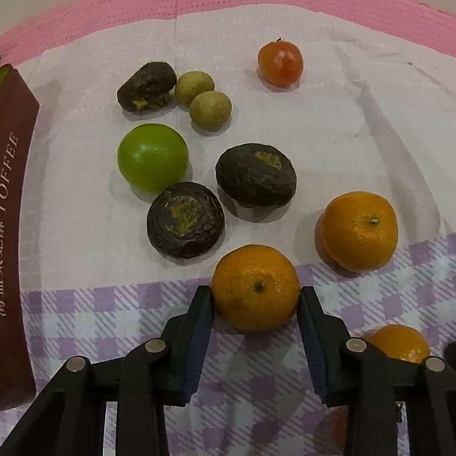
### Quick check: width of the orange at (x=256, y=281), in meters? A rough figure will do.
0.04 meters

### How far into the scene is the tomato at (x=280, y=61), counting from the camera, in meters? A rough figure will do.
0.16 meters

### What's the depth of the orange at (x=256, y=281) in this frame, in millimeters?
106 millimeters

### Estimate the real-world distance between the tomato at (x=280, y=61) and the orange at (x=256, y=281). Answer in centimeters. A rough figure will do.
14 centimeters

